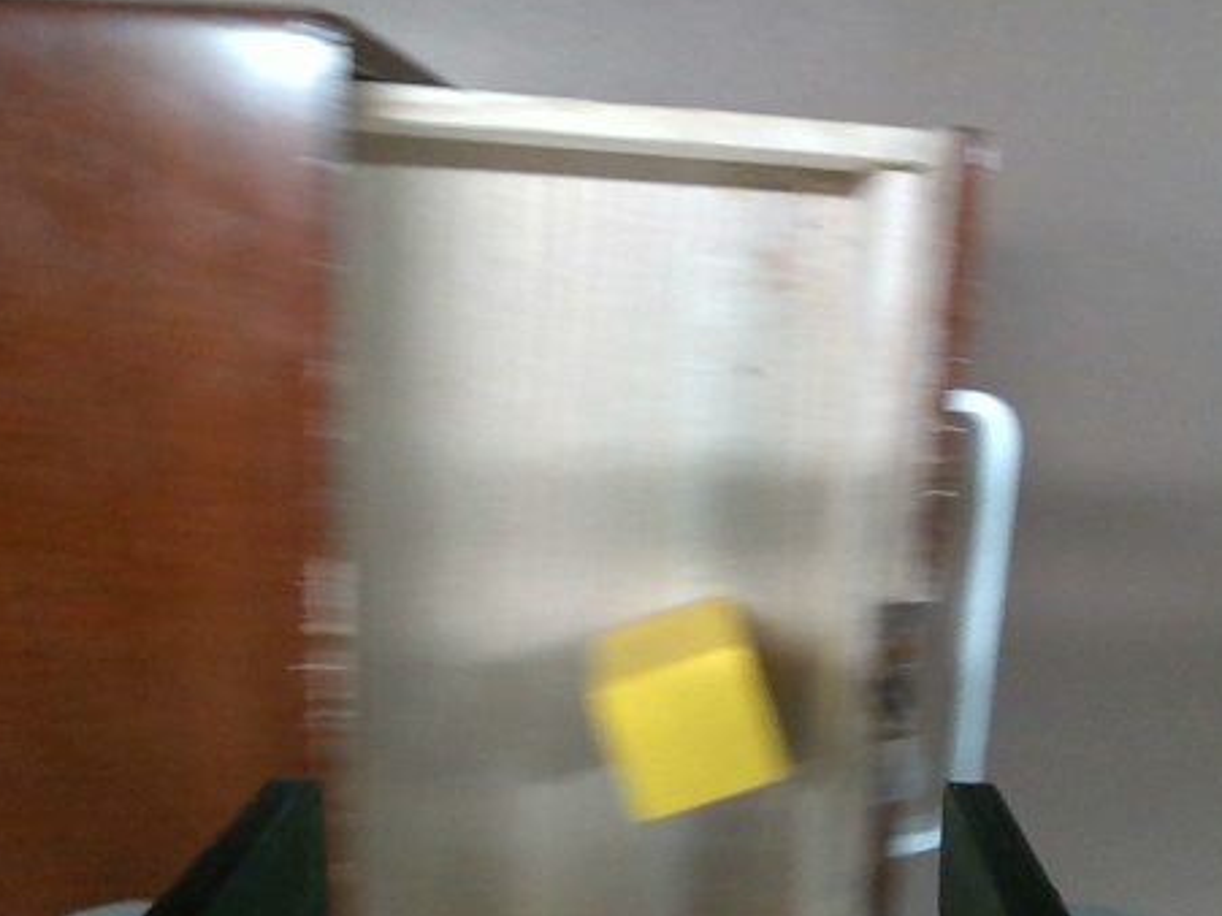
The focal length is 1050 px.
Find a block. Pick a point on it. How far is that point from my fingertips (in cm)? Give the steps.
Where the fingertips would meet: at (636, 807), depth ≈ 16.4 cm
Block: at (678, 697), depth ≈ 33.9 cm
Forward = object depth - fingertip depth = 33.9 - 16.4 = 17.5 cm
Right of the fingertips ≈ 0.3 cm
Down from the fingertips ≈ 3.1 cm
Straight-line distance = √(forward² + right² + down²) = √(17.5² + 0.3² + 3.1²) = 17.8 cm
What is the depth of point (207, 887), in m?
0.121
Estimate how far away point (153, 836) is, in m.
0.291
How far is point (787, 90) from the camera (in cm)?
46.4
